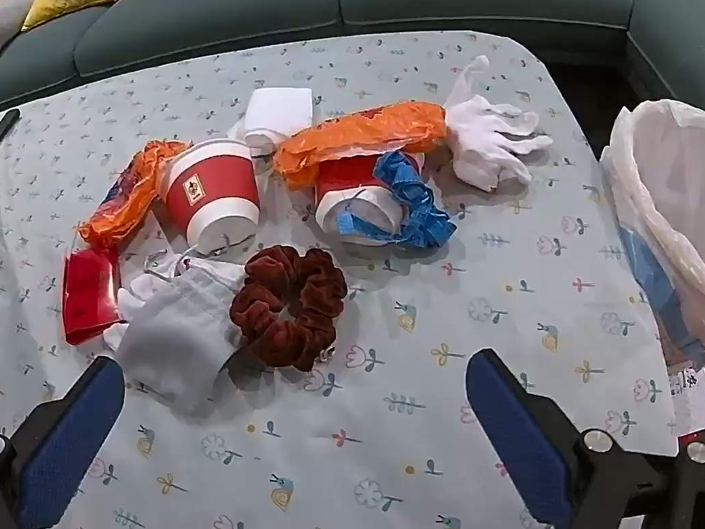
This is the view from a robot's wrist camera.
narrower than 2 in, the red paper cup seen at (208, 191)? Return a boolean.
false
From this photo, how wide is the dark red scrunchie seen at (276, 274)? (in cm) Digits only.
6.0
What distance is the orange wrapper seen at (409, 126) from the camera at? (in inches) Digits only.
11.3
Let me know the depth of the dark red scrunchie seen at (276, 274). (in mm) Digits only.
258
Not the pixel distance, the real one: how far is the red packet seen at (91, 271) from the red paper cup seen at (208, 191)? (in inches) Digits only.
5.0
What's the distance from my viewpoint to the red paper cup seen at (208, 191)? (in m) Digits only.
0.312
